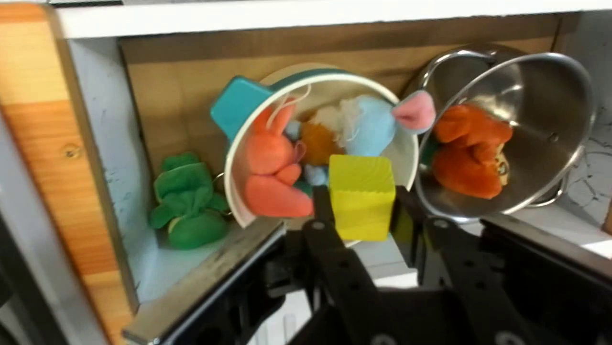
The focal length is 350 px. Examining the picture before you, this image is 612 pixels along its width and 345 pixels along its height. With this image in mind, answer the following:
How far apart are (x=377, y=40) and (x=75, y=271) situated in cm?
23.0

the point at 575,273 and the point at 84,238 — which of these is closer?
the point at 575,273

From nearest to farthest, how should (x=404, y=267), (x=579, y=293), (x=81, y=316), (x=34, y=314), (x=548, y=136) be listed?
(x=579, y=293), (x=34, y=314), (x=81, y=316), (x=404, y=267), (x=548, y=136)

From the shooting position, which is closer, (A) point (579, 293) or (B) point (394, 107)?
(A) point (579, 293)

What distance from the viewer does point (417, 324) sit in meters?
0.083

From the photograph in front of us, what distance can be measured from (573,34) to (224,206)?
295mm

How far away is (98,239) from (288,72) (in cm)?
14.8

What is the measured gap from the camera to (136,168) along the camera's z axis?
0.762ft

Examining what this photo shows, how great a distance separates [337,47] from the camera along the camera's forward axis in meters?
0.243

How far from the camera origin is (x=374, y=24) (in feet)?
0.791

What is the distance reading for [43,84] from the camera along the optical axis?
144mm

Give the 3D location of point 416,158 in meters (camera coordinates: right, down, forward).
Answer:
(0.072, -0.009, 0.227)

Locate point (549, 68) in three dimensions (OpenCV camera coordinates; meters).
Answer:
(0.164, -0.070, 0.236)

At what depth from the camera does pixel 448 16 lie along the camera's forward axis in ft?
0.626

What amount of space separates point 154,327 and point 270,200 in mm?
145

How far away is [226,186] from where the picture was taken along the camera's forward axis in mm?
202

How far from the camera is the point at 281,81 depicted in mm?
211

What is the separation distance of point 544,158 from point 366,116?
0.162m

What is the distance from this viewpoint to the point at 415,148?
0.733 feet

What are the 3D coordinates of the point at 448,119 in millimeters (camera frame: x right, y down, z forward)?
(94, -35, 230)

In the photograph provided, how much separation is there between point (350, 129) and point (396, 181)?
0.054 m

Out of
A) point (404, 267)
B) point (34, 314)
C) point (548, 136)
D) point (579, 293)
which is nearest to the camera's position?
point (579, 293)

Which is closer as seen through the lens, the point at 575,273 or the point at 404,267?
the point at 575,273
